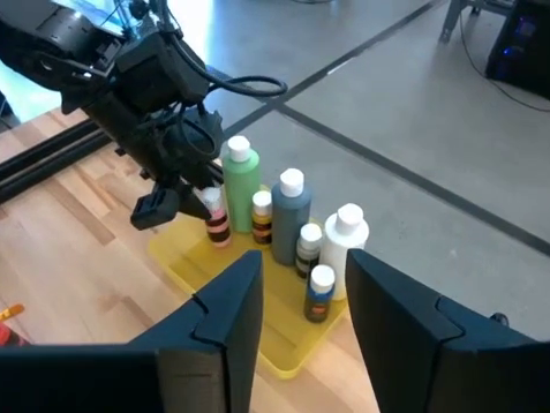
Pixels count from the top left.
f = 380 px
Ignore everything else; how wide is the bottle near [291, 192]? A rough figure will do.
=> 45 millimeters
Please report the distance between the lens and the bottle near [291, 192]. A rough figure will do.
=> 441 millimeters
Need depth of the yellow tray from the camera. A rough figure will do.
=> 554 millimeters
